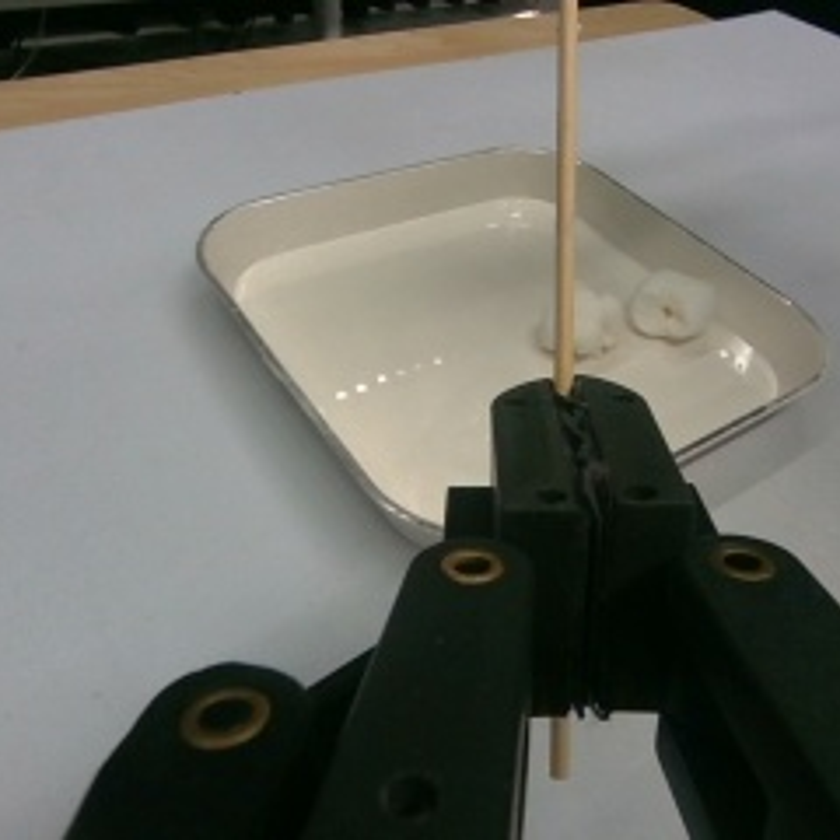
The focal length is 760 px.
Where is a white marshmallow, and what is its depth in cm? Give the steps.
Pixel: (673, 306)
Endpoints: (635, 295), (708, 319)
Size in pixels = √((708 − 635)² + (319 − 295)²) = 77 px
Actual size ≈ 2.4 cm
Distance from the camera = focal length × actual size / size in pixels = 760 × 2.4 / 77 = 23.7 cm
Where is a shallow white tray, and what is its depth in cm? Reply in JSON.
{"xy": [379, 271], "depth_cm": 25.4}
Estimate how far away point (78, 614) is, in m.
0.158
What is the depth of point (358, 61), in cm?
42.6
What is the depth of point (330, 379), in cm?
21.4
